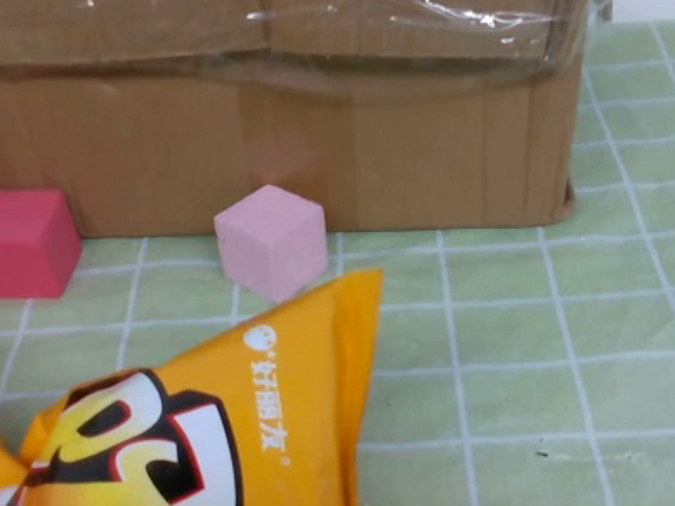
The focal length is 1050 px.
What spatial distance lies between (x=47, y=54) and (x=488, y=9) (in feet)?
0.670

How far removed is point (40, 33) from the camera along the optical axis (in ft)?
1.606

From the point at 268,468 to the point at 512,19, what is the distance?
259mm

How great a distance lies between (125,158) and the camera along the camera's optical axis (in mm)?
541

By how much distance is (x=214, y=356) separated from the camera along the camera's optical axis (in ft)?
1.118

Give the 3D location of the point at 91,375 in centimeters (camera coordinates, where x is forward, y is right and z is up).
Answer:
(48.2, -11.3, -5.6)

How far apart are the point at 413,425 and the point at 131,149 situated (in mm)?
204

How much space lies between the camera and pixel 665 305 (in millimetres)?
514

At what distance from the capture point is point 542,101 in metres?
0.520

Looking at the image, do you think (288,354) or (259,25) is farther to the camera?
(259,25)

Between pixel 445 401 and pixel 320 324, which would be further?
pixel 445 401

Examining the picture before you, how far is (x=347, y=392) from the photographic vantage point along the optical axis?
1.124 ft

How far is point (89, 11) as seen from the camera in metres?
0.482

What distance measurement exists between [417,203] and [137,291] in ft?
0.505

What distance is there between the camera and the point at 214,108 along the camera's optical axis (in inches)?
20.50

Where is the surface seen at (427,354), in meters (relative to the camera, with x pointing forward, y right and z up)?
(0.495, 0.043, -0.048)

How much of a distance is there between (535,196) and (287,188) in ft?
0.433

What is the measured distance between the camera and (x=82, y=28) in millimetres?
488

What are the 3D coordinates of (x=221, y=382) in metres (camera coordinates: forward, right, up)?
(0.332, -0.037, -0.041)

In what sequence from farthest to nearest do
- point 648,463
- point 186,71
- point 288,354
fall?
point 186,71 > point 648,463 > point 288,354

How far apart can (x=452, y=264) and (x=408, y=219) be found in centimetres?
3.9

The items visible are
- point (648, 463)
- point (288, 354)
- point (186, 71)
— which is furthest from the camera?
point (186, 71)

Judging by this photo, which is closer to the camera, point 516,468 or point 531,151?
point 516,468
